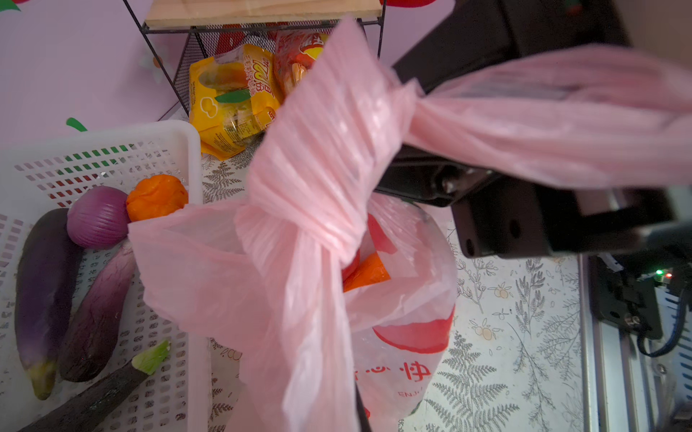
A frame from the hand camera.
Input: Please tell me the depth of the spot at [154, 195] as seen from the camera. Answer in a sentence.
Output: Along the camera's viewing axis, the spot at [154, 195] is 29.8 centimetres out.
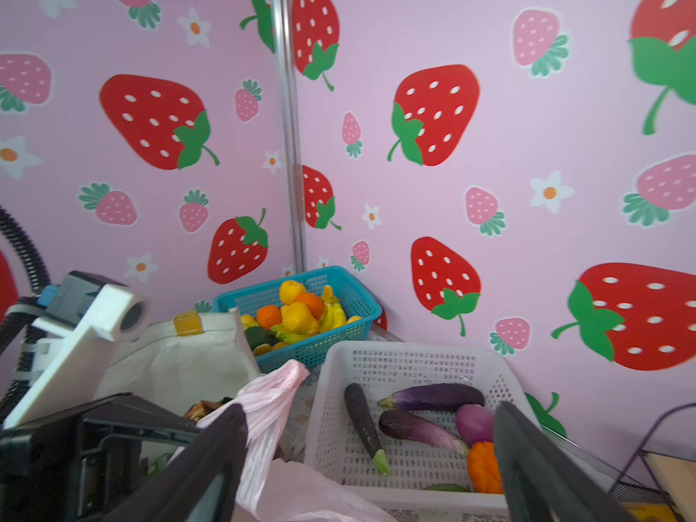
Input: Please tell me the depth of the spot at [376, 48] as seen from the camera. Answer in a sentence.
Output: Along the camera's viewing axis, the spot at [376, 48] is 58.8 centimetres out.
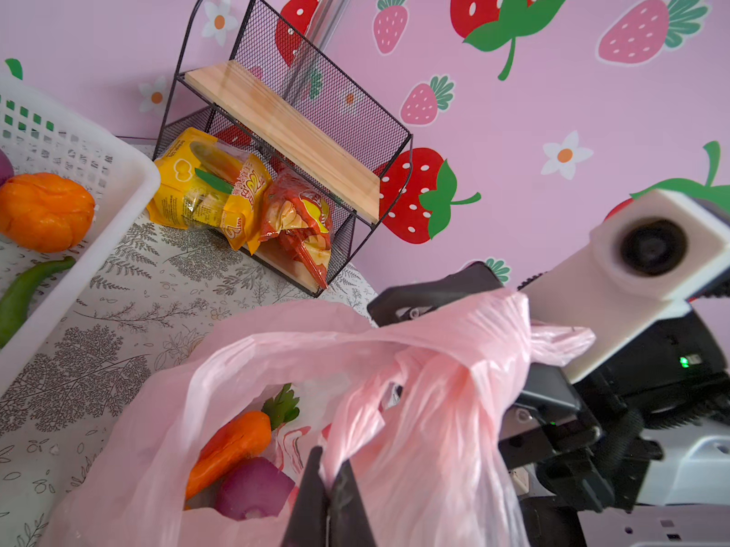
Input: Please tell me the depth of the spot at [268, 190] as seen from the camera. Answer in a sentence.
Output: Along the camera's viewing axis, the spot at [268, 190] is 43.5 centimetres out.
